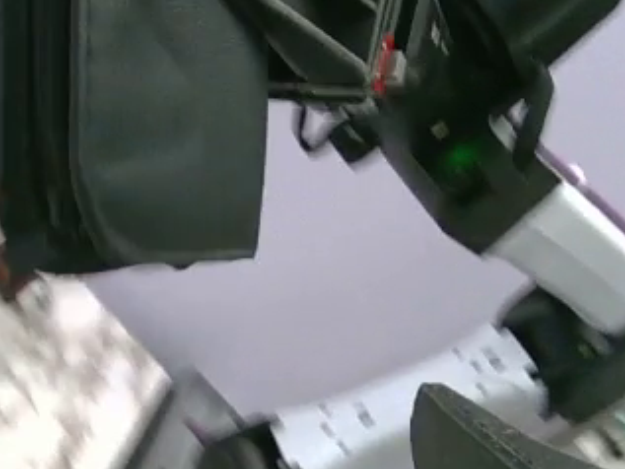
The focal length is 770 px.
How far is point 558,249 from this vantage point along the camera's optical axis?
44.9 centimetres

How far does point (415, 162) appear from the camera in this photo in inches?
15.01

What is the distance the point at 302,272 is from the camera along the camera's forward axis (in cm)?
85.4

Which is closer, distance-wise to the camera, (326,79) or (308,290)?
(326,79)

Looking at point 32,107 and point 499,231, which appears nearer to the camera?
point 32,107

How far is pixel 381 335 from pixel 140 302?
10.81 inches

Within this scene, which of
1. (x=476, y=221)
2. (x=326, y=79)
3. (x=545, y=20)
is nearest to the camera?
(x=326, y=79)

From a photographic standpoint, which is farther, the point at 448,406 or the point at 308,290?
the point at 308,290

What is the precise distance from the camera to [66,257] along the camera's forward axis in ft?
0.571

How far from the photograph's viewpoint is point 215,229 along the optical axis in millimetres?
207

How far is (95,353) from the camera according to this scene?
75.0 centimetres

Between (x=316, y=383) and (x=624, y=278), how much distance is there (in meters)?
0.458

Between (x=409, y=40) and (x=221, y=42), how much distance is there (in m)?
0.093

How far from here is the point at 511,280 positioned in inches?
33.24

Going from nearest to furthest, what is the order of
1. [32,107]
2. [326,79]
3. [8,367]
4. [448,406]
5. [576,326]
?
[448,406]
[32,107]
[326,79]
[576,326]
[8,367]

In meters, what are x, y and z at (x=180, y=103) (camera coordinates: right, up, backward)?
(-0.032, 0.032, -0.189)

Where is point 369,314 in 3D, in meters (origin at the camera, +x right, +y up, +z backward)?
(0.061, -0.089, -0.863)

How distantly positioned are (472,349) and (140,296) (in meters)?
0.425

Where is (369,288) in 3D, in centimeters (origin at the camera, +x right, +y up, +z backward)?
(6.0, -6.0, -85.4)

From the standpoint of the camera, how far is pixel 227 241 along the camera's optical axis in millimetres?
212

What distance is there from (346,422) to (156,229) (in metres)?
0.403

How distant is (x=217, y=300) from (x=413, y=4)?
24.65 inches

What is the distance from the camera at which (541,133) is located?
0.375 meters
